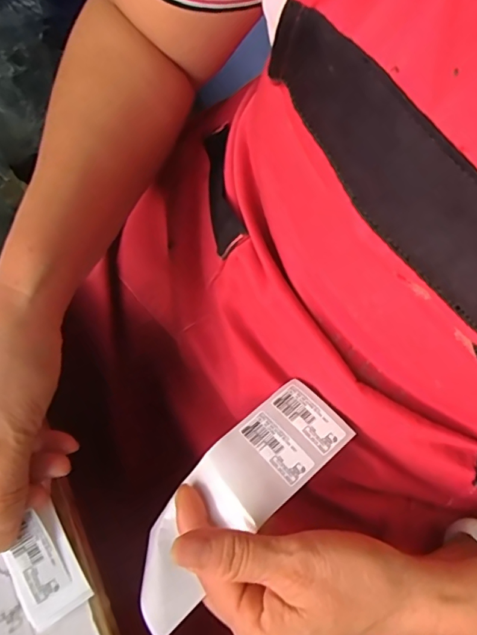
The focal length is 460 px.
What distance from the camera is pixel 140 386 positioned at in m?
0.395

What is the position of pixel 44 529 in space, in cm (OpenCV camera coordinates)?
(-10.3, 11.3, 24.6)

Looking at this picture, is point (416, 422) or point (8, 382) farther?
point (416, 422)

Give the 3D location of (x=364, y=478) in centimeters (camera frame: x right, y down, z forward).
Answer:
(7.9, 10.2, 29.0)

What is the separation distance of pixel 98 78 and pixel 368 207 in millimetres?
190

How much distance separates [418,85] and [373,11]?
0.097 feet

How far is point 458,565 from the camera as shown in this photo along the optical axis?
0.226 m

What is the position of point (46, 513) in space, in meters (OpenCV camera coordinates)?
(-0.103, 0.105, 0.248)

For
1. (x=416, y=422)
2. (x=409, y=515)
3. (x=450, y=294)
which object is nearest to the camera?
(x=450, y=294)

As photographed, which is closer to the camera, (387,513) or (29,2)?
(387,513)

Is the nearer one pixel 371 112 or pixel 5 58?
pixel 371 112

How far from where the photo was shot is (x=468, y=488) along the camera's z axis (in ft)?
0.877

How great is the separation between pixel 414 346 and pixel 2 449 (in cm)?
21.1

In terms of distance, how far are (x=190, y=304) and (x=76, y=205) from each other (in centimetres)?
11.1

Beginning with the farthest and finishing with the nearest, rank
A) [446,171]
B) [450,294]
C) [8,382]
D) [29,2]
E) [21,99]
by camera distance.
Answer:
[21,99]
[29,2]
[8,382]
[450,294]
[446,171]

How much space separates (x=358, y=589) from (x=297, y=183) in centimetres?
19.8

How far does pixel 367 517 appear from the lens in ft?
0.944

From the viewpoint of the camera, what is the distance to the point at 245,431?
27.2 cm

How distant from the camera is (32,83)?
2.654 ft

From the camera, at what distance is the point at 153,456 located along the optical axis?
39.1 cm

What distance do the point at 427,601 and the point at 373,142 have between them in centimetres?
20.5

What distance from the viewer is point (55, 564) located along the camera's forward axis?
0.792 ft

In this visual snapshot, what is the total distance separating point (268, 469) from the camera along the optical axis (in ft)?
0.844
